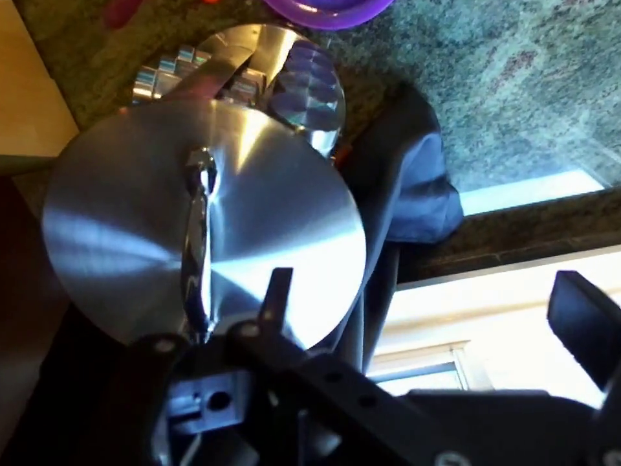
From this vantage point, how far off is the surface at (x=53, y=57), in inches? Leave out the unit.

21.5

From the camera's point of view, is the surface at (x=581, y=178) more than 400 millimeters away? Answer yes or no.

Yes

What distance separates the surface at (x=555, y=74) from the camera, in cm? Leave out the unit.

54.8

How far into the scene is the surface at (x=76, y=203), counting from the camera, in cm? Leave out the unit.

26.0

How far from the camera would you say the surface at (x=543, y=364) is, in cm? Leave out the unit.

62.1

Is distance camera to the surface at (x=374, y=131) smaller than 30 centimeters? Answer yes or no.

No

